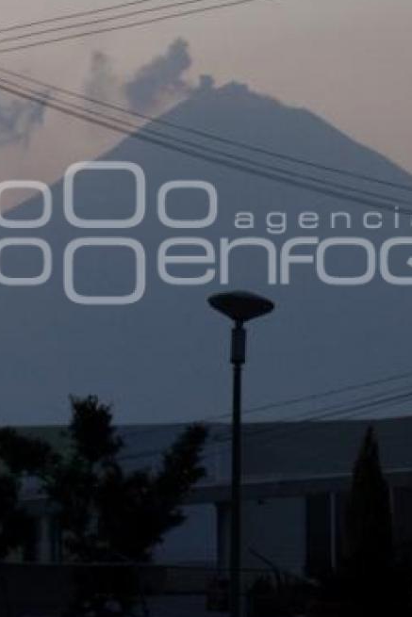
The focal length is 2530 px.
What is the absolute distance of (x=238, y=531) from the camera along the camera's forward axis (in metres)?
31.6

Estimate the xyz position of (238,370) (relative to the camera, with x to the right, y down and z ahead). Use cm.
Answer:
(40, 78, 3152)

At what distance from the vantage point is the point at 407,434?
225ft

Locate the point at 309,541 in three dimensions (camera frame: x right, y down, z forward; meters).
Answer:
(2.80, 6.29, 68.37)

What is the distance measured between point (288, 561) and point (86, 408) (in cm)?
1886

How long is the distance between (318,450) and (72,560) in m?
27.2

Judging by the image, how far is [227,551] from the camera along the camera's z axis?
6691cm

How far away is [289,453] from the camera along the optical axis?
76256 millimetres

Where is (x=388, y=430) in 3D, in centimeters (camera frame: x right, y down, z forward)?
(506, 336, 6986)

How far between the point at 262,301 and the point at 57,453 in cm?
2328

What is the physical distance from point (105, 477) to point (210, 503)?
706 inches

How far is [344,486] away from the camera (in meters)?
68.7

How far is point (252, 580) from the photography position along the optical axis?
57.8 metres

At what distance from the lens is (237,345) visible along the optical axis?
102ft

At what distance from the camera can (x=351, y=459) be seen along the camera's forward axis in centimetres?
7572

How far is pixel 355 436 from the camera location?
7607 cm
